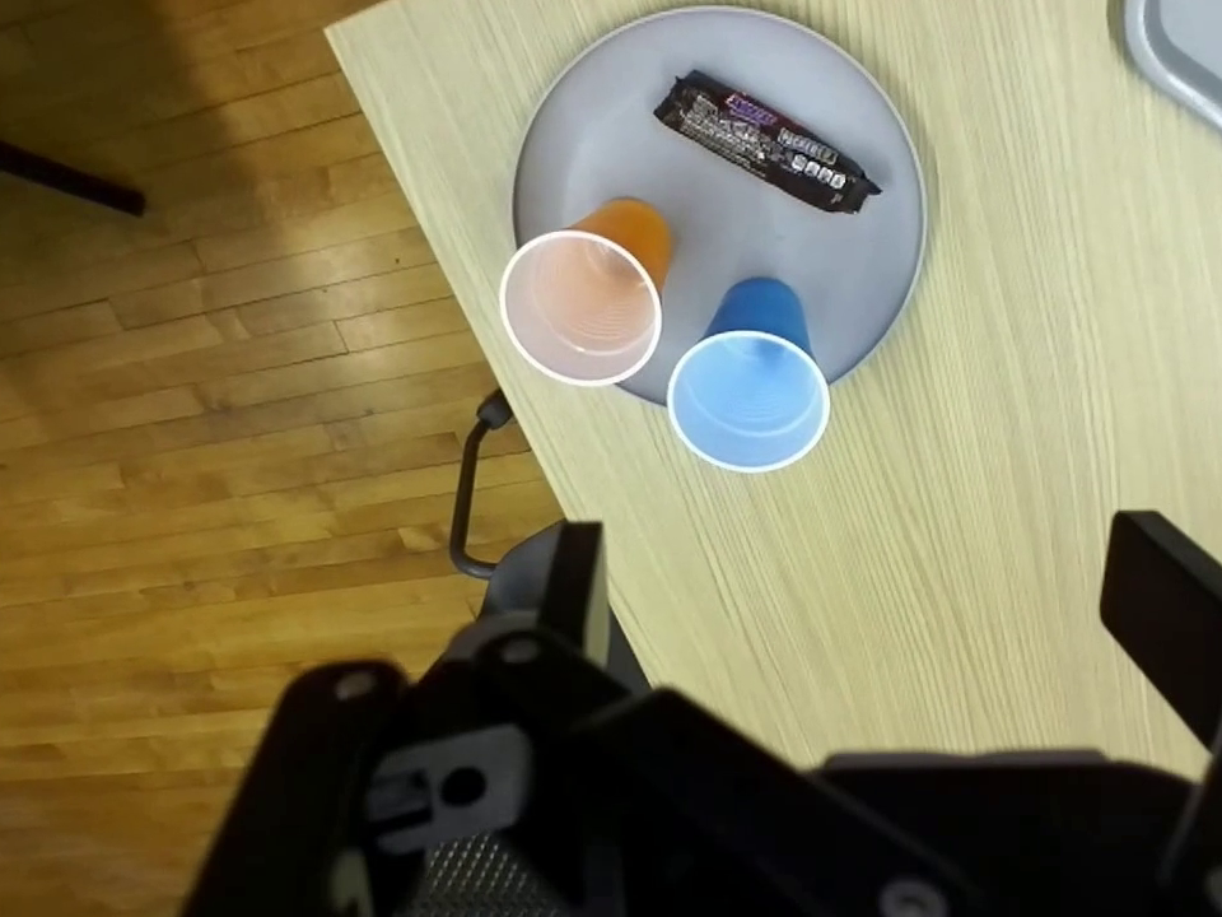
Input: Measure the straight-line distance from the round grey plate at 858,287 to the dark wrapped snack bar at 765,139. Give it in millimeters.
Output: About 113 millimetres.
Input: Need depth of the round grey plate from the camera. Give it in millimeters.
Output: About 606 millimetres.
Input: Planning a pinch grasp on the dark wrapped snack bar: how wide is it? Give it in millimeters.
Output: About 37 millimetres.
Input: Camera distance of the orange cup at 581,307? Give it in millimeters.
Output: About 587 millimetres.
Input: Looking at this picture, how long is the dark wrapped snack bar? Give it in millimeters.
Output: About 134 millimetres.
